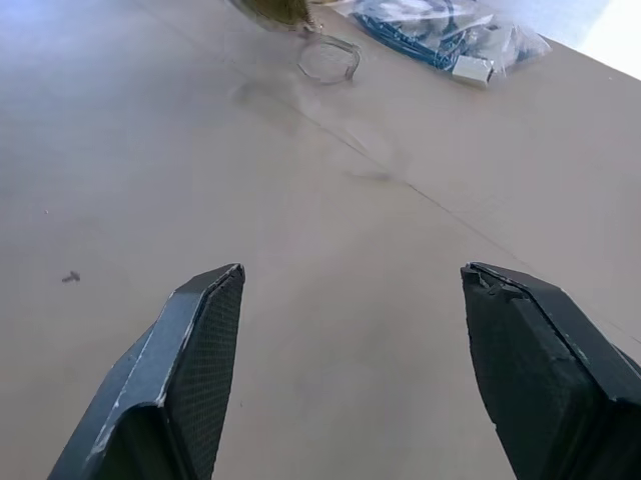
[request] Give me the range from the camera to the point at (413, 184). Answer in inches. Tell me briefly.
[reply] I'd estimate 11.8 inches.
[request] From where this photo was taken, how far away is the point at (261, 225), in inches? Tell me briefly.
[reply] The camera is 9.9 inches from the point at (261, 225).
[request] how far is it the point at (507, 349) to the point at (294, 113)
Answer in inches. Tell me briefly.
[reply] Best guess: 11.6 inches.
[request] How far into the scene is the point at (294, 113), counting from the camera, in inches? Tell me briefly.
[reply] About 13.1 inches from the camera.
[request] Check which of the point at (382, 281) and the point at (541, 346) is farther from the camera. Tell me briefly.
[reply] I think the point at (382, 281).
[request] Between the point at (355, 48) and the point at (507, 349), which is nearer the lens? Tell me briefly.
[reply] The point at (507, 349).
